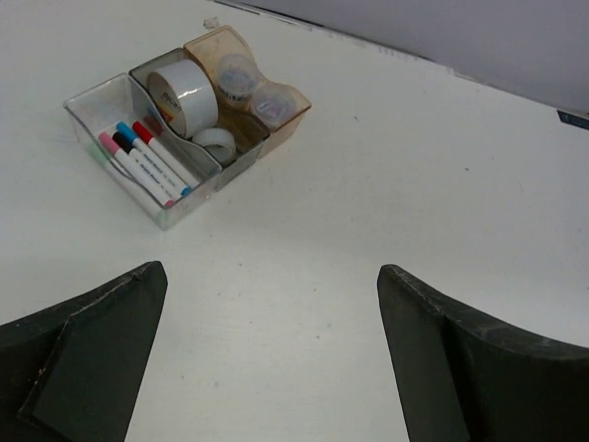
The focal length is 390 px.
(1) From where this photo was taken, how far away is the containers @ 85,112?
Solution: Around 16.6 inches
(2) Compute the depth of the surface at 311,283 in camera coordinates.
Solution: Around 18.6 inches
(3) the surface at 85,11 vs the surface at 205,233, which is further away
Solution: The surface at 85,11
